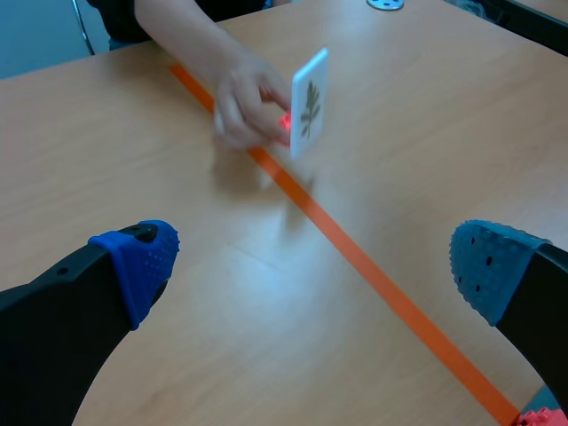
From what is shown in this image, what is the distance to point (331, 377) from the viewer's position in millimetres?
279

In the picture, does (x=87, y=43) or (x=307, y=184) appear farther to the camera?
(x=87, y=43)

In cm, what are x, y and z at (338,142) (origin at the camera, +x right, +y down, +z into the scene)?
(6.6, -10.0, 45.0)

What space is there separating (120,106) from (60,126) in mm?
78

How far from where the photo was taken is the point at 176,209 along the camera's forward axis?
14.66 inches

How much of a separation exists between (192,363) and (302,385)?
0.091 metres

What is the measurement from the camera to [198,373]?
0.278 metres

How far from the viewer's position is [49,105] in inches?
18.39

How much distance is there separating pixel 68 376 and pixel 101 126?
1.479ft

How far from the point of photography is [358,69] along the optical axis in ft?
1.829

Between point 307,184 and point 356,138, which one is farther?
point 356,138

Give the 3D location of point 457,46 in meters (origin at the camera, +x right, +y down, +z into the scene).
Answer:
(0.305, -0.312, 0.619)

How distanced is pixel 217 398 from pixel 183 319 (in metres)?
0.073

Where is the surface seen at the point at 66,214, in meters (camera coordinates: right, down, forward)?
(-0.232, -0.006, 0.363)

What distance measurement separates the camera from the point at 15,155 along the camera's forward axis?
41.0cm

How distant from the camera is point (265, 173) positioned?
1.343ft

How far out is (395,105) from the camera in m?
0.504

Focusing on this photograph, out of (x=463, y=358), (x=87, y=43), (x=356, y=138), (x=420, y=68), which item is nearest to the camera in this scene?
(x=463, y=358)

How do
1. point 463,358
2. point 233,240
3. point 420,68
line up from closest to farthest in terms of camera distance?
point 463,358 < point 233,240 < point 420,68

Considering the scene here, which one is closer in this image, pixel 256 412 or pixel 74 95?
pixel 256 412

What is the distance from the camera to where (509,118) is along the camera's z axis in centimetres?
49.9

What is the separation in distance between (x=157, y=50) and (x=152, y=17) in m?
0.151

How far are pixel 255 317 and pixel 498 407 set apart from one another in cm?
20.7
